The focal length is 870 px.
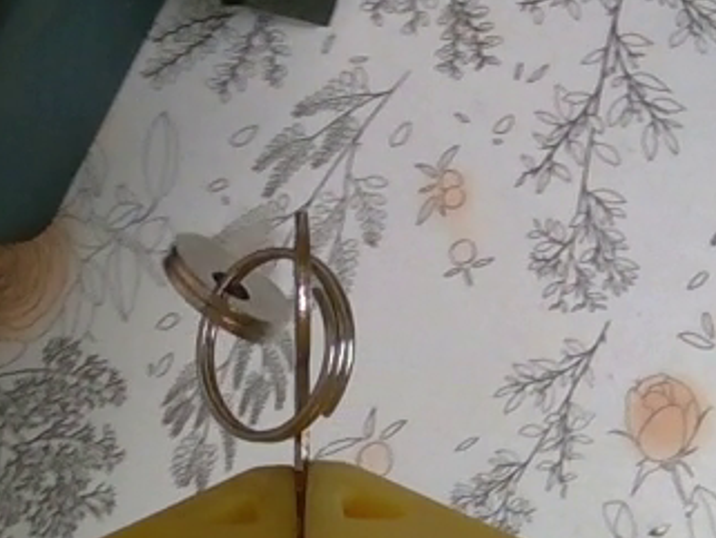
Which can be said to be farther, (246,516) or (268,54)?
(268,54)

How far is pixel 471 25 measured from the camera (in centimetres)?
20.1

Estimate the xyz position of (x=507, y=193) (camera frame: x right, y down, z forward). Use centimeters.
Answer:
(3.4, -1.8, 20.3)

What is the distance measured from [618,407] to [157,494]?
109 millimetres

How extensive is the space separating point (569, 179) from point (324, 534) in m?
0.143

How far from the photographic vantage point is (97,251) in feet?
0.676

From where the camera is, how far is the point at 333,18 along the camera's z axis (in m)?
0.201

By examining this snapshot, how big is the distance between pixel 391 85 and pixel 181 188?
55mm

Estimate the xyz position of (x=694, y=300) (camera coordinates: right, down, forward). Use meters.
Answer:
(0.075, 0.007, 0.203)

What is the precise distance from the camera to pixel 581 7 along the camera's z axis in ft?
0.656

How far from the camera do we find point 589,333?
204mm

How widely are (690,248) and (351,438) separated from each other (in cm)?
8.8

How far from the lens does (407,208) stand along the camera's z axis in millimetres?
204

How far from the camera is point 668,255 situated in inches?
7.99

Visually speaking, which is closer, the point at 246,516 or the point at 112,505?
the point at 246,516

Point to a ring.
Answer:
(275,342)

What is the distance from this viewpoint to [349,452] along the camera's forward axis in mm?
207
